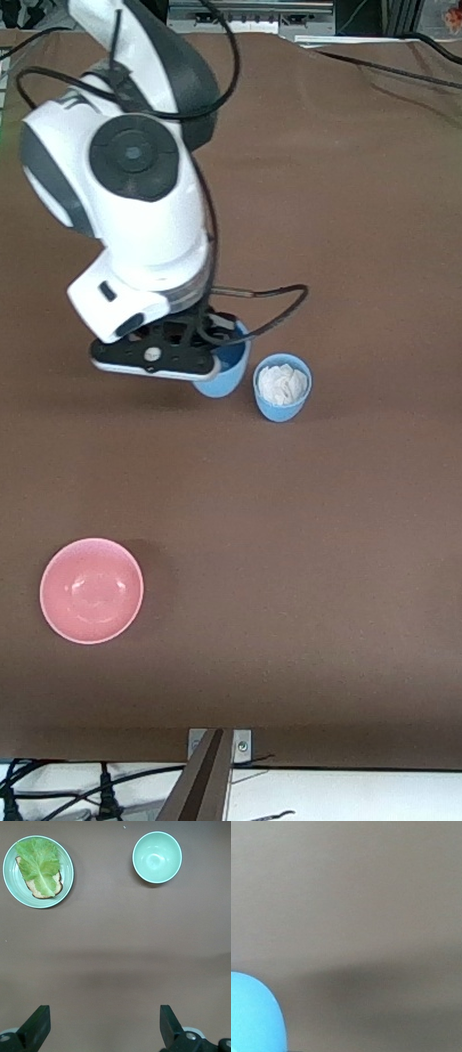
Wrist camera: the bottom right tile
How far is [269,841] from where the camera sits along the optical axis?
365 mm

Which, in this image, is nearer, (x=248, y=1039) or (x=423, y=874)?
(x=248, y=1039)

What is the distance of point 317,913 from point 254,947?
69mm

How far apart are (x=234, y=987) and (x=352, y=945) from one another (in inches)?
8.82

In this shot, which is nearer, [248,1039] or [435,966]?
[248,1039]

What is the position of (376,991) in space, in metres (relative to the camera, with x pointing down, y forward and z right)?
(0.054, 0.388, 0.028)

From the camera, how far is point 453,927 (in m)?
0.385

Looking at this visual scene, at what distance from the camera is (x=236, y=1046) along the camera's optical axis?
4.59 inches

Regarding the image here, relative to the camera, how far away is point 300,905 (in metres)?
0.374

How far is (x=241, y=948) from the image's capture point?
376 millimetres

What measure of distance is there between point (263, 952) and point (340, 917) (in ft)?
0.269

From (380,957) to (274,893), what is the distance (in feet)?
0.392

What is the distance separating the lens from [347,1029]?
0.392m

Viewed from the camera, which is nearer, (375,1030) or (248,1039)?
(248,1039)

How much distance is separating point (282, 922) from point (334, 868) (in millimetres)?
72

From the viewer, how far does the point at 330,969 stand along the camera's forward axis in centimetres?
38.3

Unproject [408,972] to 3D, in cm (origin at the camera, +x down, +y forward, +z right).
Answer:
(3.5, 38.8, 6.0)

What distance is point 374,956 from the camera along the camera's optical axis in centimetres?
38.4

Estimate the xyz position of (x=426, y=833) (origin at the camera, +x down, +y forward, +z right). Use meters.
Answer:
(-0.096, 0.372, 0.073)

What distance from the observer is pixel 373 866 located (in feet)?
1.223

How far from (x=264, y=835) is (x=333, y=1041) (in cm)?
21.2
